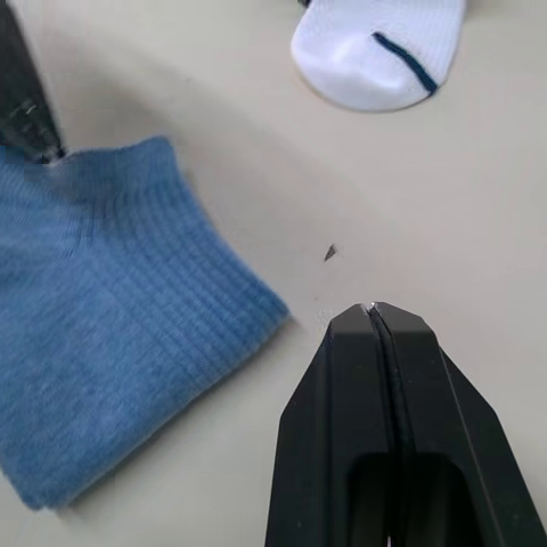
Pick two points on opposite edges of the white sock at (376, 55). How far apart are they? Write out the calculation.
Actual size ≈ 7.8 cm
Endpoints: (293, 55), (452, 55)
Size in the image = 452 - 293 = 159 px
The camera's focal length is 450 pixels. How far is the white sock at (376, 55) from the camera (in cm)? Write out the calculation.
Distance = focal length · actual size / size in the image = 450 · 7.8 / 159 = 22.1 cm
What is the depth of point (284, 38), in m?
0.227
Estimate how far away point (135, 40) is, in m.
0.225
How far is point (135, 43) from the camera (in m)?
0.223
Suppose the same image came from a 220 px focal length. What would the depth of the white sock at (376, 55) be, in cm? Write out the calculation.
Distance = focal length · actual size / size in the image = 220 · 7.8 / 159 = 10.8 cm
